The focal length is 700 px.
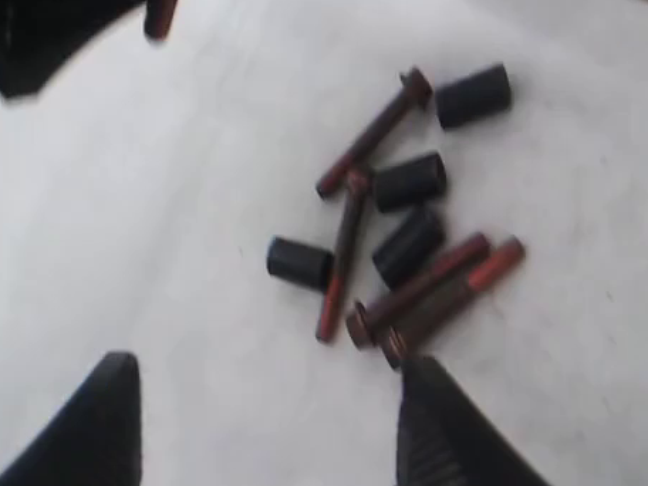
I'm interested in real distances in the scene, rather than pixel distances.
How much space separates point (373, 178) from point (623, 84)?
4.49 inches

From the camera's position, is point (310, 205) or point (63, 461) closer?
point (63, 461)

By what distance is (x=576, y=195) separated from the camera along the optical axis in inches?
11.67

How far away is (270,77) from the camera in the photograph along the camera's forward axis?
1.273 ft

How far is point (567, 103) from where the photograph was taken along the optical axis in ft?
1.009

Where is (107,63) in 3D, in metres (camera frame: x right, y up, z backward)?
(-0.142, 0.118, -0.450)

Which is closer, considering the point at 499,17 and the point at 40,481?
the point at 40,481

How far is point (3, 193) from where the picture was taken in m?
0.467

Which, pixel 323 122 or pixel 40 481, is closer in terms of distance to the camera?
pixel 40 481

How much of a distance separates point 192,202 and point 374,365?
141mm

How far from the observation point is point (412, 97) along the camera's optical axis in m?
0.338

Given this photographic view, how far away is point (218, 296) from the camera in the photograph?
0.367m

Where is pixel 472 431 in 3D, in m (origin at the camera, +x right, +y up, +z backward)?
(0.020, -0.025, -0.099)

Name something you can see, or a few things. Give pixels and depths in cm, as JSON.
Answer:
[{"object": "loose sleeves", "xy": [409, 182], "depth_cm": 32.3}, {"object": "loose bolts", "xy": [368, 138], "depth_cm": 34.1}]

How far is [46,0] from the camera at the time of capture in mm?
189

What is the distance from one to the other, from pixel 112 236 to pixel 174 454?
5.13 inches

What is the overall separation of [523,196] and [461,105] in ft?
0.167

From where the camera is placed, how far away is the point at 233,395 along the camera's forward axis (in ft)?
1.152
